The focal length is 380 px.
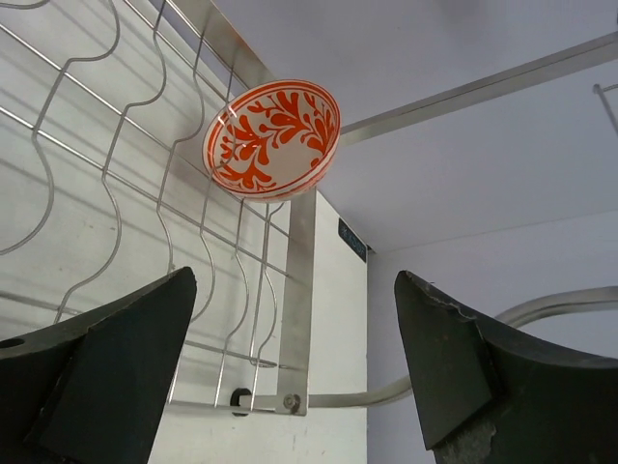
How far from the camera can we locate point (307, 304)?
1.083 feet

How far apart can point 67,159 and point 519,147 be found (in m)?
0.480

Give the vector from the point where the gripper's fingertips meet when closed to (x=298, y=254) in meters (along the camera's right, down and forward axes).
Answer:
(-0.004, 0.000, 0.208)

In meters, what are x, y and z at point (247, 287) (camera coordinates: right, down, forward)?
(-0.061, 0.049, 0.371)

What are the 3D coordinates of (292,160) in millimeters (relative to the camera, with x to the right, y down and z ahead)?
(-16, -68, 338)

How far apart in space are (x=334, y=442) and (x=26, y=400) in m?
0.463

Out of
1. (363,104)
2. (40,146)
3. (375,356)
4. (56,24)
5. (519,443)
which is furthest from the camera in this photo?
(375,356)

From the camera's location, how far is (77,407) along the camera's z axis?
2.99 inches

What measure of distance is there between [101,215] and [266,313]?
7.62 inches

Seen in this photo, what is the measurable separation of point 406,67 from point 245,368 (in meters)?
0.343

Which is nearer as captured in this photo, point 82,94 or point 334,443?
point 82,94

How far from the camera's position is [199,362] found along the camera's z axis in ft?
1.002

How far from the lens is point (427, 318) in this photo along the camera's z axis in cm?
11.2

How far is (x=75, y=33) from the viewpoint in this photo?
26.7 cm

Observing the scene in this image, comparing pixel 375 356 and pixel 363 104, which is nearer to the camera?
pixel 363 104

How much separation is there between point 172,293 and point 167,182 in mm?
211

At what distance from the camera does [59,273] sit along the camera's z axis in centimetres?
22.7

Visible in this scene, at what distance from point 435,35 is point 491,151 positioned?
0.182m

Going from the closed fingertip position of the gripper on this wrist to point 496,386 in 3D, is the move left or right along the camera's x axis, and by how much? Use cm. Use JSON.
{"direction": "right", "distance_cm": 4.2}

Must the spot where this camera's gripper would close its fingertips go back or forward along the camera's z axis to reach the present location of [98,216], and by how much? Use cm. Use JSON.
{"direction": "forward", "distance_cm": 10.7}

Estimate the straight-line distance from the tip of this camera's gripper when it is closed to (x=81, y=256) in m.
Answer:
0.168

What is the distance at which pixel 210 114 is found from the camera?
379 millimetres

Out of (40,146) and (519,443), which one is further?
(40,146)

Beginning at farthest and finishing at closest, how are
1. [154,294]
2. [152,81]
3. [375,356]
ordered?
[375,356]
[152,81]
[154,294]

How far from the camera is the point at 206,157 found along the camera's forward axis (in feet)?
1.000

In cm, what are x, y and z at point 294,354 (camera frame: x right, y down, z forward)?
(-1.2, 9.8, 31.7)

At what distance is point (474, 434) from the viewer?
80mm
